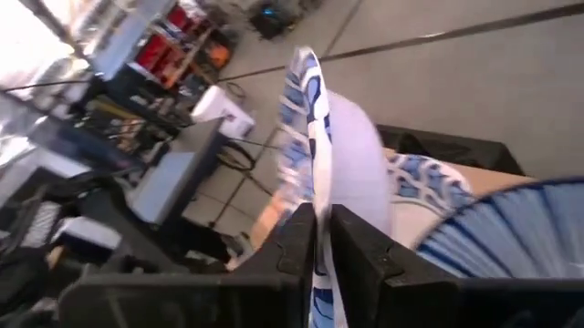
Query: From the camera's point of view, how much farther is the spot at pixel [310, 28] than the spot at pixel [484, 216]?
[a] 347 centimetres
[b] 182 centimetres
[c] 50 centimetres
[d] 95 centimetres
Result: [a] 347 centimetres
Query: From the camera's point of view, how much farther is the spot at pixel [461, 62] than the spot at pixel [140, 244]?
[a] 33 centimetres
[b] 60 centimetres
[c] 18 centimetres
[d] 110 centimetres
Result: [d] 110 centimetres
Query: From the camera's point of view, how much farther is the spot at pixel [474, 30] than the spot at pixel [202, 158]?
[a] 126 centimetres
[b] 71 centimetres
Result: [b] 71 centimetres
Query: What is the distance between the camera and the spot at pixel [459, 37]?
[a] 175 centimetres
[b] 93 centimetres
[c] 50 centimetres
[d] 329 centimetres
Result: [a] 175 centimetres
Query: Calculate the distance from the spot at pixel [202, 158] to the spot at pixel [310, 28].
[a] 104 centimetres
[b] 60 centimetres
[c] 180 centimetres
[d] 310 centimetres
Result: [d] 310 centimetres
Query: I'm wondering how far the spot at pixel [461, 62] is from the spot at pixel [484, 216].
[a] 186 centimetres
[b] 72 centimetres
[c] 45 centimetres
[d] 116 centimetres
Result: [a] 186 centimetres
